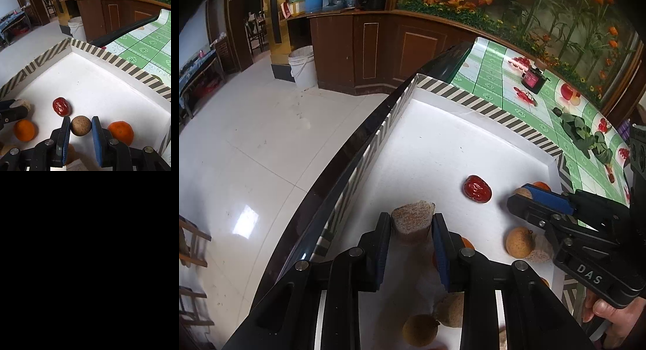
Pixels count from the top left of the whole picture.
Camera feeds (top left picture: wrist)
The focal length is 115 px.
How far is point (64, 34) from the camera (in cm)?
215.1
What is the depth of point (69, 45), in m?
0.22
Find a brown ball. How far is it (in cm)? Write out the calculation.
Pixel: (81, 125)
Opposite edges: (81, 115), (81, 136)
Size in the image = 136 - 115 = 21 px
True size ≈ 2.2 cm
Depth = focal length × true size / size in the image = 115 × 2.2 / 21 = 12.0 cm
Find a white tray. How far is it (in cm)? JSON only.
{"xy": [96, 89], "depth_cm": 17.3}
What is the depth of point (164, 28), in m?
0.27
